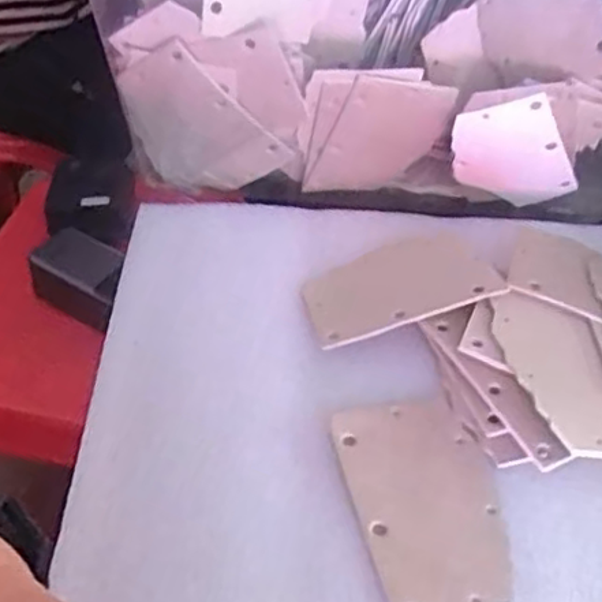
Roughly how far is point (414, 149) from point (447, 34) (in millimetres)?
59

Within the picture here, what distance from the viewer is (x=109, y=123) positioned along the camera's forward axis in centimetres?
92.2

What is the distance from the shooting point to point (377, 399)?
335mm

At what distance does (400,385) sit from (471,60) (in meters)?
0.169

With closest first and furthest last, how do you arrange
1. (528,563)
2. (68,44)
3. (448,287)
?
1. (528,563)
2. (448,287)
3. (68,44)

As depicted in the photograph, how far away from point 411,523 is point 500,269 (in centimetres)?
12.4

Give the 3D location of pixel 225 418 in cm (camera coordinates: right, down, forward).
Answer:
(-3.0, 4.7, 32.9)

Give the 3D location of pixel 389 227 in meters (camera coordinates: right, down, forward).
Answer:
(0.045, -0.037, 0.403)

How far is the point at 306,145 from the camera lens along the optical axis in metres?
0.396

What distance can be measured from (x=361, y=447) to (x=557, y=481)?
3.03 inches

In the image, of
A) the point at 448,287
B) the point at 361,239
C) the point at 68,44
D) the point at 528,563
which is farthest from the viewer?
the point at 68,44

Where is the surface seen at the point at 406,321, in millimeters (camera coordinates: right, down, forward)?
(45, 9, 347)

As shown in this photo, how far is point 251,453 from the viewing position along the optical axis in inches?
12.62

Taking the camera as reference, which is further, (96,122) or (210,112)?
(96,122)

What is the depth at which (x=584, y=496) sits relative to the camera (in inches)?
12.38

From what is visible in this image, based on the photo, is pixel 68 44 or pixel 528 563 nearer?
pixel 528 563

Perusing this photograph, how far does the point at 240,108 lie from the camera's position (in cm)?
37.7

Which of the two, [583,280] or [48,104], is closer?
[583,280]

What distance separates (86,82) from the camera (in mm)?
895

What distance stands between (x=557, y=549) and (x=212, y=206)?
22.7cm

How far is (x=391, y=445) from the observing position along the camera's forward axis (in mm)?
321

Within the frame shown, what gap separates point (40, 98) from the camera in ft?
2.992

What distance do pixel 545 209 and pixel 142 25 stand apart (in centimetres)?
23.0
